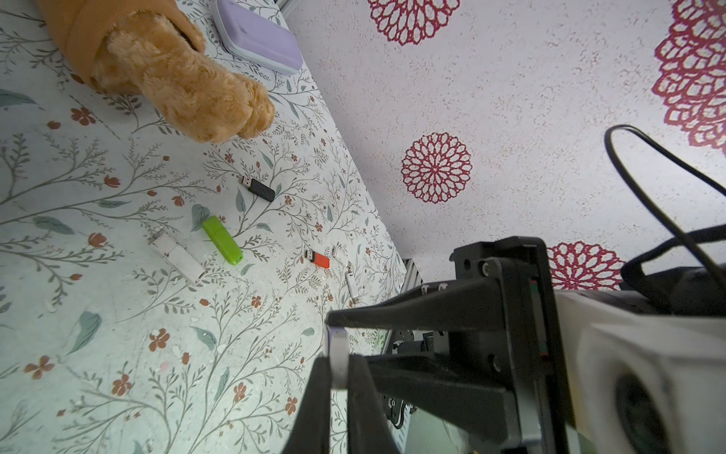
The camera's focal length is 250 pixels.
Q: Am I right that the spot at [348, 358] is closer to the camera than the spot at [414, 195], or not?
A: yes
Q: Is it the case that the spot at [541, 342] lies farther from the camera than the spot at [186, 289]?
A: no
Q: Taking depth into account, what's the distance between the spot at [186, 289] and the spot at [143, 350]?
A: 59 mm
Q: Which lies at the greater depth: the spot at [607, 224] or the spot at [307, 213]?
A: the spot at [607, 224]
Q: What's the camera depth reading for the spot at [143, 350]?
A: 218 mm
Q: How distant is the spot at [307, 213] from the spot at [607, 224]?
A: 690 mm
Q: Please compute the straight-line distance between the spot at [348, 358] and the spot at [541, 342].
A: 89 mm
